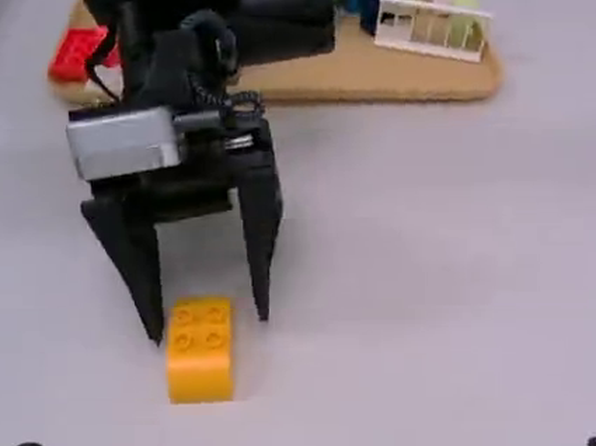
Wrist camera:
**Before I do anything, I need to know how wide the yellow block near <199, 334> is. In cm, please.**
Close to 3.3 centimetres.

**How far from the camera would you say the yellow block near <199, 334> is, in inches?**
Looks like 11.2 inches.

